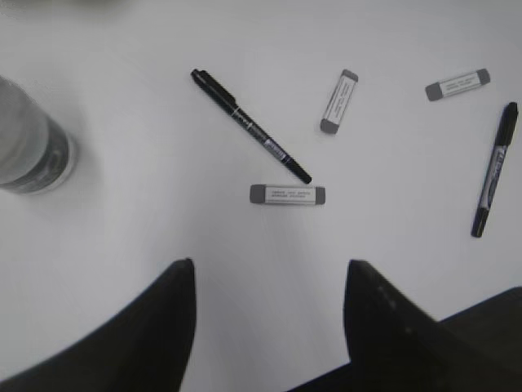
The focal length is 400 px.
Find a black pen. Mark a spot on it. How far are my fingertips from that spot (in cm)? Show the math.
Where the fingertips would meet: at (270, 299), depth ≈ 12.0 cm
Black pen: at (223, 98), depth ≈ 34.3 cm
Ahead = object depth − fingertip depth = 34.3 − 12.0 = 22.3 cm
Right of the fingertips ≈ -3.4 cm
Down from the fingertips ≈ -10.6 cm
Straight-line distance = √(ahead² + right² + down²) = √(22.3² + (-3.4)² + (-10.6)²) = 24.9 cm
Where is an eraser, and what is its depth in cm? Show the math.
Pixel: (332, 118)
Edges: (326, 132), (351, 72)
Apparent size = √((351 − 326)² + (132 − 72)²) = 65 px
Actual size ≈ 6.1 cm
Distance = focal length × actual size ÷ apparent size = 400 × 6.1 ÷ 65 = 37.5 cm
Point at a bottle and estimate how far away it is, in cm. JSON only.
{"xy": [37, 150], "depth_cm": 23.3}
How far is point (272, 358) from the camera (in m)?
0.336
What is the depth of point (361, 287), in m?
0.101
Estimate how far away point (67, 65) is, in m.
0.326
